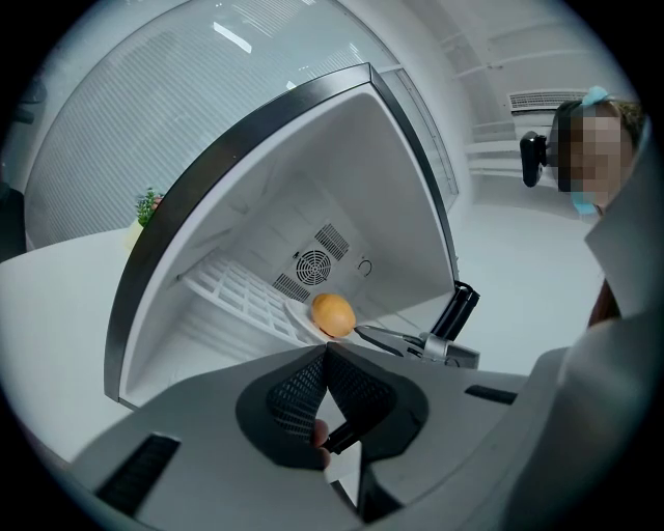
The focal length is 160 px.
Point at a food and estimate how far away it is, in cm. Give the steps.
Position in the image: (333, 314)
Endpoints: (312, 315), (354, 315)
Size in the image = 354 - 312 = 42 px
True size ≈ 7.0 cm
Depth = focal length · true size / size in the image = 160 · 7.0 / 42 = 26.7 cm
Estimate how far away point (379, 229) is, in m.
0.300
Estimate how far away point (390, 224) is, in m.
0.256
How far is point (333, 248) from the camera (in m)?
0.355
